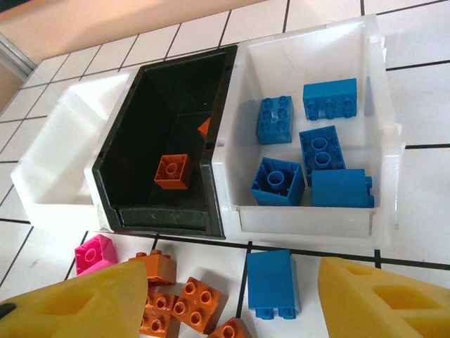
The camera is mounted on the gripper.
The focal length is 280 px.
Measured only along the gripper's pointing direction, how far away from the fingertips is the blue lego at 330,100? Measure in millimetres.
191 millimeters
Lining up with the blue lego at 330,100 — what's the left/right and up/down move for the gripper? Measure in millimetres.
Right by 95 millimeters; up by 17 millimeters
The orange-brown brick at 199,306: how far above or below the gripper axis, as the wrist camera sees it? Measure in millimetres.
Down by 115 millimeters
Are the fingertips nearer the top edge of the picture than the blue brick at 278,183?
No
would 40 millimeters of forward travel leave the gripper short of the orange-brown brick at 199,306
Yes
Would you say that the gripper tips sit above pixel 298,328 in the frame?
Yes
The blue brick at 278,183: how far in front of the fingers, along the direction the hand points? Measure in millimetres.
121 millimeters
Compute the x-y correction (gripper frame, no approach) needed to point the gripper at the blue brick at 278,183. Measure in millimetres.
Right by 39 millimeters; down by 32 millimeters
